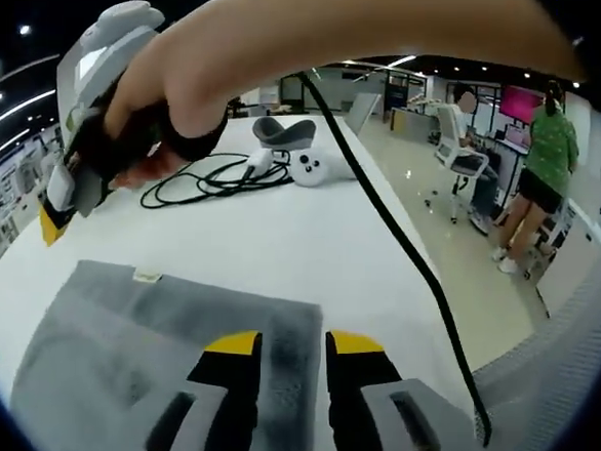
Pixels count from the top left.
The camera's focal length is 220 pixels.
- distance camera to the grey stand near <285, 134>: 46.7 cm
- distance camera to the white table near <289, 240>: 24.4 cm
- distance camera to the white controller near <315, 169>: 35.0 cm
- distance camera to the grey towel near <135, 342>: 12.5 cm
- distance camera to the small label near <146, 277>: 18.8 cm
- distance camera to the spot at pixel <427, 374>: 11.1 cm
